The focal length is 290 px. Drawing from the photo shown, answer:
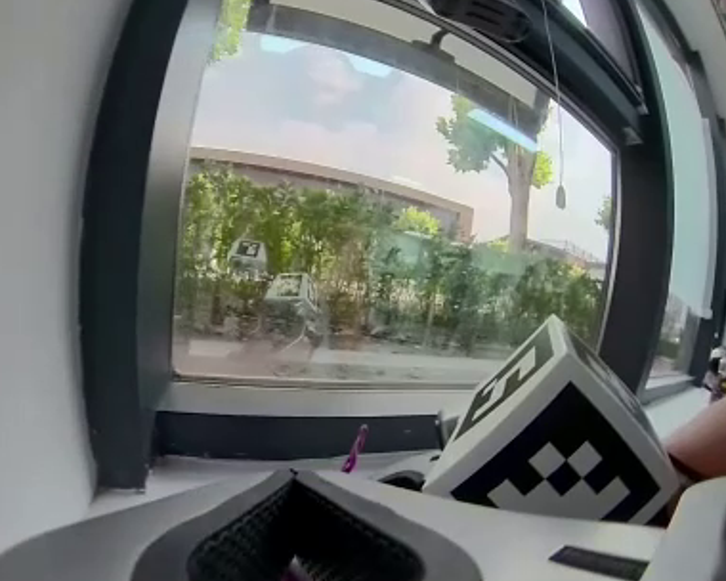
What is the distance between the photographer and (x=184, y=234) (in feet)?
0.902

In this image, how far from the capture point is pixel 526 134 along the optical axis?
1.647ft

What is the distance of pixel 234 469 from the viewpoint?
0.218 m

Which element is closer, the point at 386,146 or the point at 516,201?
the point at 386,146

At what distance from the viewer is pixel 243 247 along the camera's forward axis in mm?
314

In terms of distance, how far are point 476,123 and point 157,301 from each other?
1.696ft

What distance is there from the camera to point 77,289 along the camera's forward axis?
13.1 cm

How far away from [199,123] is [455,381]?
0.507m

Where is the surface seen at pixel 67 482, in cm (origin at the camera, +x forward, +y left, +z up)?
(9.8, 18.7, -12.3)

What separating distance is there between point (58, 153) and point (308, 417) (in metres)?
0.288

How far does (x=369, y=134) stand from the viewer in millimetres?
375

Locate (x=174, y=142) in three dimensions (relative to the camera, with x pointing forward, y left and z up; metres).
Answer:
(0.202, 0.150, 0.133)

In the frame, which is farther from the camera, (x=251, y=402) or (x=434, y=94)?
(x=434, y=94)

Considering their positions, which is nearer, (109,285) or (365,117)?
(109,285)

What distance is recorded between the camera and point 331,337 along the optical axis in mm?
371

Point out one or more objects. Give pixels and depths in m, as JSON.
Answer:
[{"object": "frame rail", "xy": [308, 429], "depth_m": 0.263}]

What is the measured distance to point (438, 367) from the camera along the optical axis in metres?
0.446

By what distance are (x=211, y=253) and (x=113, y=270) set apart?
0.511 ft
